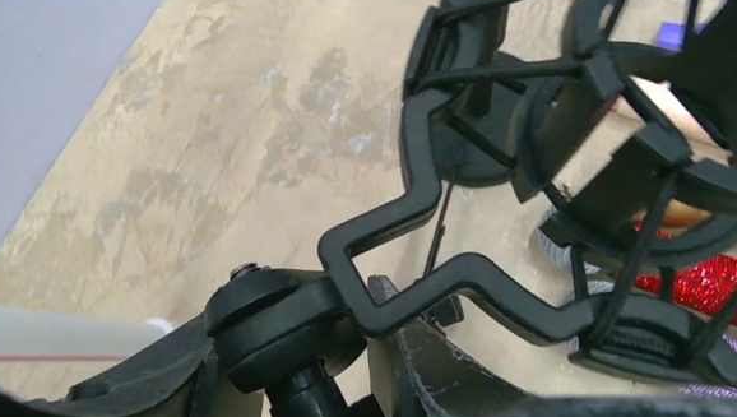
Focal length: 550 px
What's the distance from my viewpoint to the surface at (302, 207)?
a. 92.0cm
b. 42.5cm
b
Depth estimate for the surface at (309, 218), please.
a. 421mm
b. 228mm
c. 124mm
a
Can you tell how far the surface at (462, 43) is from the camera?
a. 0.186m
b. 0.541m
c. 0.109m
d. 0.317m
c
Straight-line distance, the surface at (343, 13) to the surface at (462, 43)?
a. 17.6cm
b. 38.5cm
b
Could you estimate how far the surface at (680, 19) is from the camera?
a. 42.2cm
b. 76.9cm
a
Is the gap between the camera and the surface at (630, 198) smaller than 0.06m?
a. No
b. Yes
a
